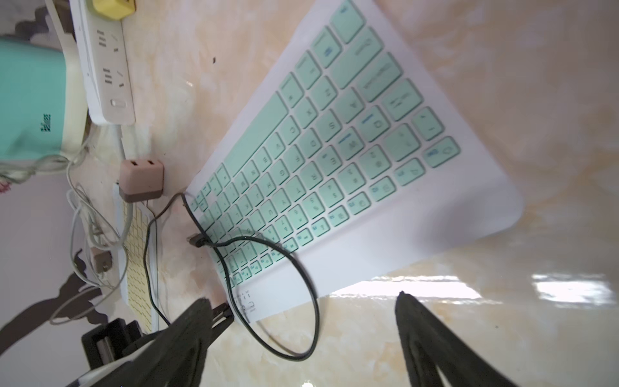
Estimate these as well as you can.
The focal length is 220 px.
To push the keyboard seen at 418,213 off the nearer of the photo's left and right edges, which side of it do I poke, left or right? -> left
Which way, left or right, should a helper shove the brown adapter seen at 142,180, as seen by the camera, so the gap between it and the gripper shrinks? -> right
